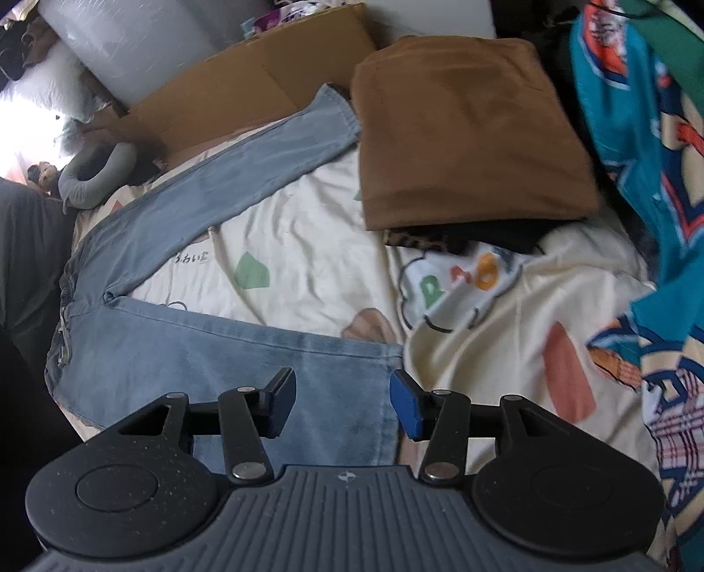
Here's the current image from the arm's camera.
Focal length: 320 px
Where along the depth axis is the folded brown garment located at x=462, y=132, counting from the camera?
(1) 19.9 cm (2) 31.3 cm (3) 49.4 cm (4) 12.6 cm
(2) 31.3 cm
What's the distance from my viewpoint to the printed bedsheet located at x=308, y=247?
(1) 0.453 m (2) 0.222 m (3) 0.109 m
(1) 0.453 m
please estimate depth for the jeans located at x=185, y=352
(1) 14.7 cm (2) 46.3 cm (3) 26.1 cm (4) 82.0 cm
(2) 46.3 cm
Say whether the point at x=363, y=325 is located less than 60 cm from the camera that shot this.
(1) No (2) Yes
(2) Yes
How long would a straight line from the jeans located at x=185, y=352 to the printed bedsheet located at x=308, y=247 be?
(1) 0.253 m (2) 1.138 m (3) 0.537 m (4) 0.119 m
(1) 0.253 m
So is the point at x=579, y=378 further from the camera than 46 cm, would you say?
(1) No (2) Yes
(1) No
